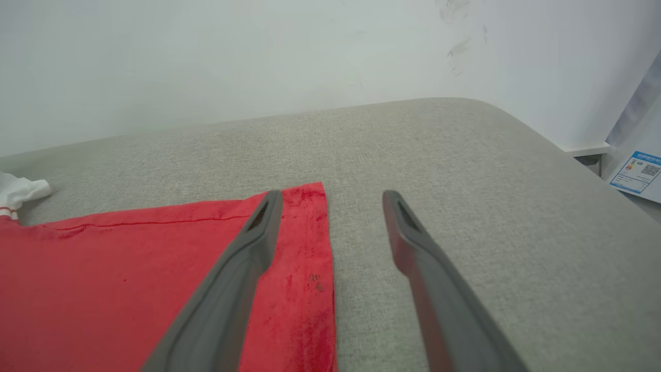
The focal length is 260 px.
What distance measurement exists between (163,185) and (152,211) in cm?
4.2

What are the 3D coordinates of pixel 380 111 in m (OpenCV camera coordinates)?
(0.072, -0.101, 0.357)

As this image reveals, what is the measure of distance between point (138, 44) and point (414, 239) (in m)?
0.621

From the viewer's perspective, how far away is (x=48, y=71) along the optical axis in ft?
1.585

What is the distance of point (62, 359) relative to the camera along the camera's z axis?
0.439 feet

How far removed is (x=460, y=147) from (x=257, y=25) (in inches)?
16.85

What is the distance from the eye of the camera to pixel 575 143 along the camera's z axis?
0.716m

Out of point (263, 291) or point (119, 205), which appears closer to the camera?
point (263, 291)

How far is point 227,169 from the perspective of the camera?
0.263m

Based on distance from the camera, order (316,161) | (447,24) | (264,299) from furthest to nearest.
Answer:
(447,24) → (316,161) → (264,299)

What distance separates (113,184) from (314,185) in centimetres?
21.6

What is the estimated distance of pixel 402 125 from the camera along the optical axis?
0.316 metres

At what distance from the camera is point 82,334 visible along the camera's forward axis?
0.472 ft

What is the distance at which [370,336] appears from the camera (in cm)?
13.9

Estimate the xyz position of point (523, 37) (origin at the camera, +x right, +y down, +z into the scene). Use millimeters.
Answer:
(414, -311, 520)

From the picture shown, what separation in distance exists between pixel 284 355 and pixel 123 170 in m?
0.280

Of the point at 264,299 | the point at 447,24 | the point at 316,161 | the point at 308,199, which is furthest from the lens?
the point at 447,24

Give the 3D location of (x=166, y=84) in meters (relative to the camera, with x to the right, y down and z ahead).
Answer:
(-0.340, -0.207, 0.521)

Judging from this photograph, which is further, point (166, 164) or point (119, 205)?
point (166, 164)

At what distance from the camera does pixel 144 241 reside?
19.3cm

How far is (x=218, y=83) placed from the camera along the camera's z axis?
52.9 centimetres

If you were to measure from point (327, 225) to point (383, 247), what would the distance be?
1.76 inches

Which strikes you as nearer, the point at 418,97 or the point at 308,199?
the point at 308,199
